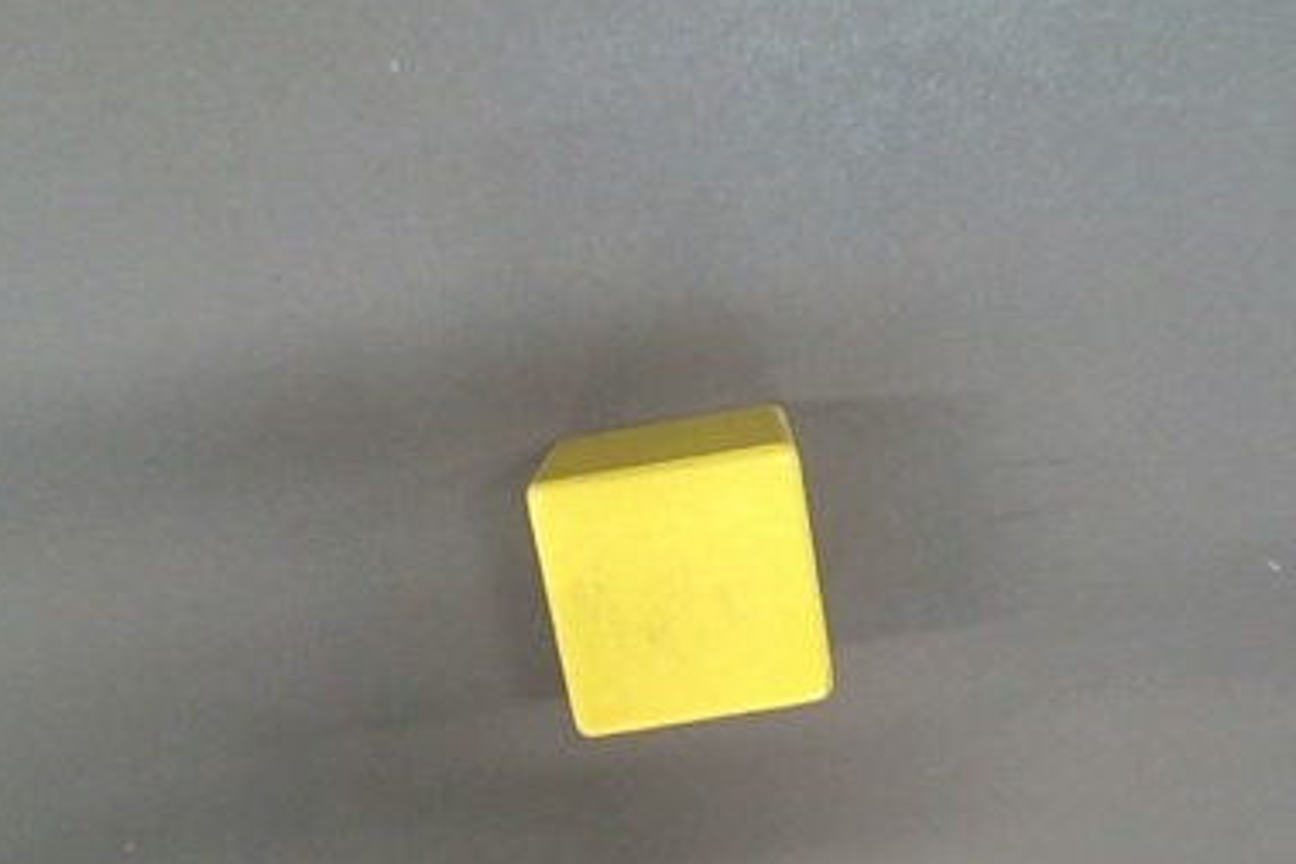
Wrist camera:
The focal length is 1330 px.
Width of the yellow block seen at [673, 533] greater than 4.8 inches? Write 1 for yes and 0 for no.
0
